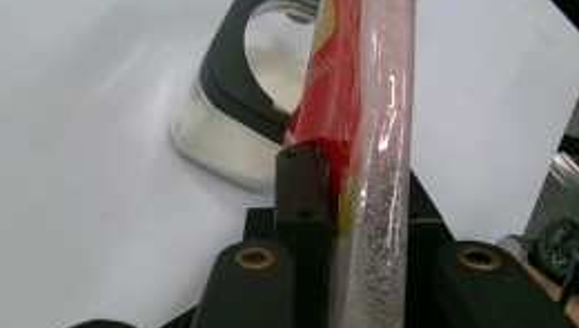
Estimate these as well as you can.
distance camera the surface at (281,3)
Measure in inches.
Approximately 8.2 inches.

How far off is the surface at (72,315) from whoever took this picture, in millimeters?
Approximately 213 millimeters.

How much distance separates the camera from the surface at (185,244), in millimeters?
Approximately 242 millimeters.

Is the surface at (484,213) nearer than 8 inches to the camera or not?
No.

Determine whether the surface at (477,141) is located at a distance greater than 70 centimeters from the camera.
No.

